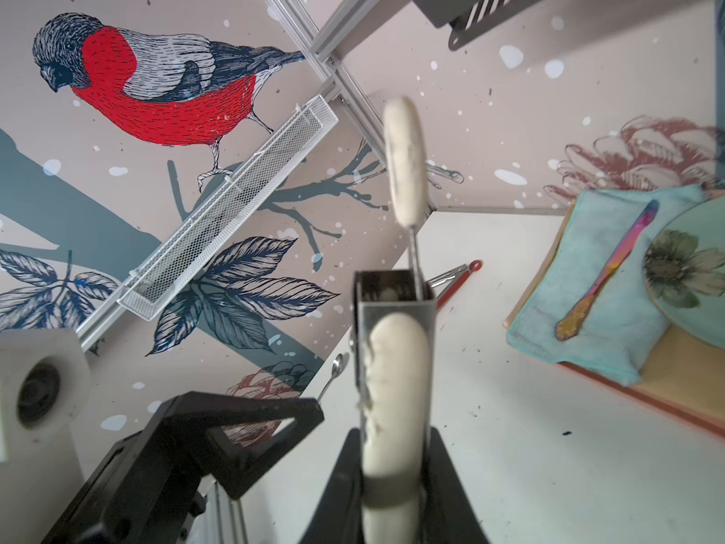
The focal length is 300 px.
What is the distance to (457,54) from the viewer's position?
464 millimetres

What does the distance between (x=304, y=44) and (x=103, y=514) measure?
70.4 cm

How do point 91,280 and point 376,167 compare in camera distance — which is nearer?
point 91,280

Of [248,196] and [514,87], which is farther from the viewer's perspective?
[248,196]

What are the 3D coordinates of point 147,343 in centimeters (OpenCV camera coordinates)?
(-39.1, 12.3, 60.0)

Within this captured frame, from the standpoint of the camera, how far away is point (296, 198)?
674 mm

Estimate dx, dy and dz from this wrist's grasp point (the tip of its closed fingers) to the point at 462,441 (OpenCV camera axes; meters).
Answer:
(0.120, 0.153, 0.288)

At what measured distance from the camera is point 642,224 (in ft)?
1.22

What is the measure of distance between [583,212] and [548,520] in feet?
1.22

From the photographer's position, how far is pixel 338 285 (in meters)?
0.75

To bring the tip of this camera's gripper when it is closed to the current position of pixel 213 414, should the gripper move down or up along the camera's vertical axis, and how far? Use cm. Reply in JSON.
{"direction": "down", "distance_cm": 2.5}

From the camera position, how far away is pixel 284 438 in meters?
0.19

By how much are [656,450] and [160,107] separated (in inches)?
31.33

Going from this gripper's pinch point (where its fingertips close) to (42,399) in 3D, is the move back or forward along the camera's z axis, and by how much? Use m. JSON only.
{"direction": "forward", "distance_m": 0.024}

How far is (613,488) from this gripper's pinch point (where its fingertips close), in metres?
0.31

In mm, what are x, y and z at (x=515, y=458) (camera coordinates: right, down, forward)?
(174, 196, 331)

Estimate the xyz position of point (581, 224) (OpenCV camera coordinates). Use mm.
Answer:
(322, -65, 419)

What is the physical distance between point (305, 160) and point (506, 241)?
1.449 ft

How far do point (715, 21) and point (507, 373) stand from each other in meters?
0.40

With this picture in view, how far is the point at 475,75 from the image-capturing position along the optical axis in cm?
46.9

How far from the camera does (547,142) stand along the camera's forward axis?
46.5 centimetres

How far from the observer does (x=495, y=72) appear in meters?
0.45

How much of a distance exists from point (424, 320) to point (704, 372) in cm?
36.3

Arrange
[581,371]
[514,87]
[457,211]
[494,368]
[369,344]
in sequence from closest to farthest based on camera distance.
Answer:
[369,344] < [581,371] < [494,368] < [514,87] < [457,211]

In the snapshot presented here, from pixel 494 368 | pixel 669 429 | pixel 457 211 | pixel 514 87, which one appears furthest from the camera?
pixel 457 211

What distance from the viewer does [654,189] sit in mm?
391

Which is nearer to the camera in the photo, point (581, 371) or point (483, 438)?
point (581, 371)
